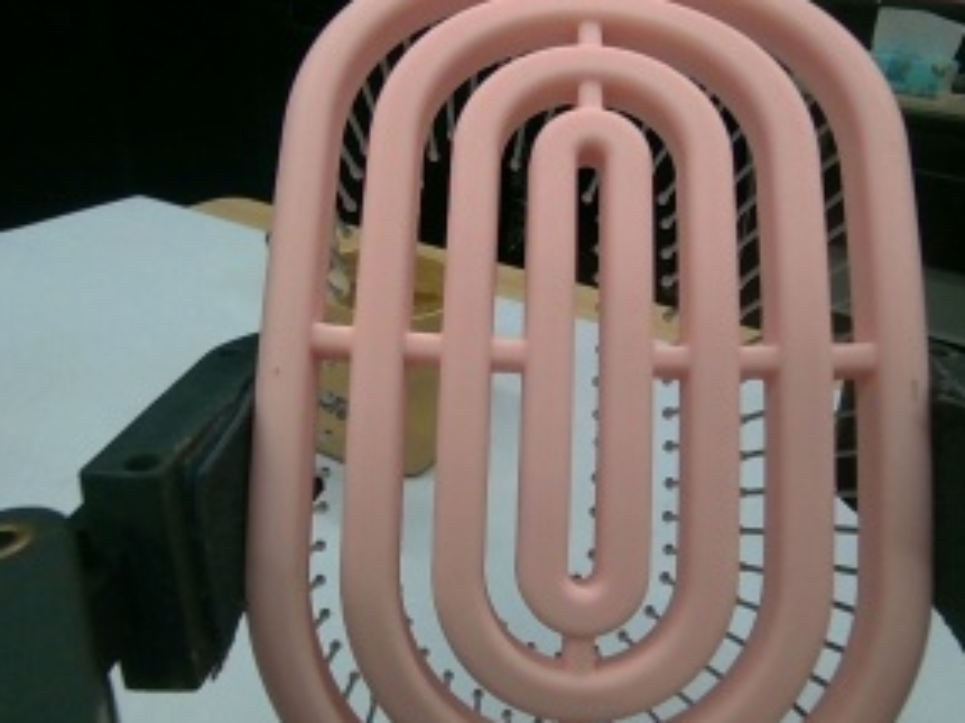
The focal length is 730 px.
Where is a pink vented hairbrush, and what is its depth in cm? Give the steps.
Pixel: (620, 593)
Edges: (260, 353), (922, 353)
Span in pixels = 922 - 260 = 662 px
Physical span ≈ 6.4 cm
Distance = focal length * physical span / span in pixels = 730 * 6.4 / 662 = 7.1 cm
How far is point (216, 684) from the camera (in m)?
0.218
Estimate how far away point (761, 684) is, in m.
0.070
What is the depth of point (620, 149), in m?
0.078
